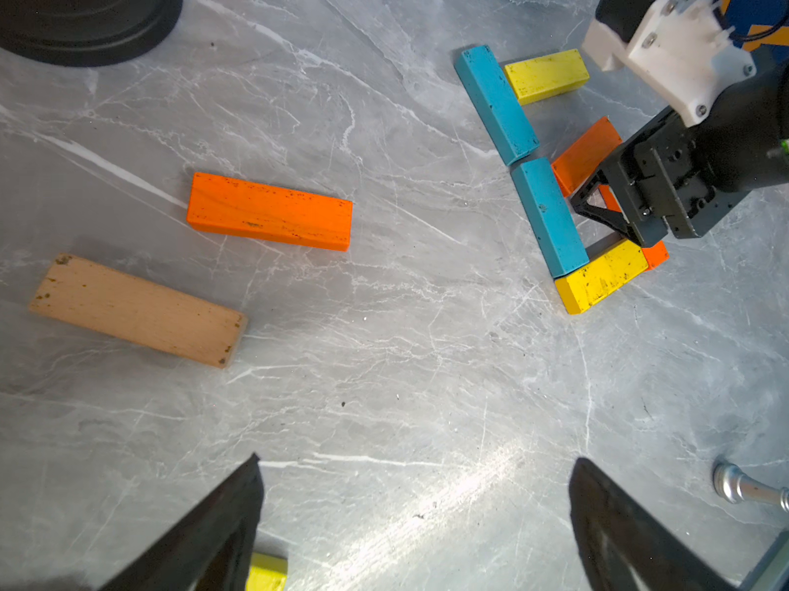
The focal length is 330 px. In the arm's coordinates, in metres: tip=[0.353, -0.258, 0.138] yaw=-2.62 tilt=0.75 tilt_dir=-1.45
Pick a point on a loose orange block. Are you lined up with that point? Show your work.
Loose orange block: pixel (268, 212)
Spot straight below the gripper: (354, 416)
Gap right in the image ≈ -0.057 m
Gap up in the image ≈ 0.112 m
Image right, in the arm's axes = (cos(yaw), sin(yaw)) = (cos(-2.62), sin(-2.62)) = (-0.867, -0.498)
Image up, in the arm's axes = (-sin(yaw), cos(yaw)) = (0.498, -0.867)
Move = gap right × image right + gap up × image up = -0.057 × (-0.867, -0.498) + 0.112 × (0.498, -0.867) = (0.105, -0.069) m
New position = tip + move = (0.353, -0.258) + (0.105, -0.069) = (0.458, -0.327) m
Length of the move = √(0.105² + (-0.069)²) = 0.126 m
Lined up (within 0.02 m)? 0.126 ≥ 0.02, so no
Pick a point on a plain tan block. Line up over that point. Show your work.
Plain tan block: pixel (138, 310)
Spot straight below the gripper: (354, 416)
Gap right in the image ≈ -0.113 m
Gap up in the image ≈ 0.054 m
Image right, in the arm's axes = (cos(yaw), sin(yaw)) = (cos(-2.62), sin(-2.62)) = (-0.867, -0.498)
Image up, in the arm's axes = (-sin(yaw), cos(yaw)) = (0.498, -0.867)
Move = gap right × image right + gap up × image up = -0.113 × (-0.867, -0.498) + 0.054 × (0.498, -0.867) = (0.125, 0.009) m
New position = tip + move = (0.353, -0.258) + (0.125, 0.009) = (0.478, -0.249) m
Length of the move = √(0.125² + 0.009²) = 0.125 m
Lined up already (within 0.02 m)? 0.125 ≥ 0.02, so no
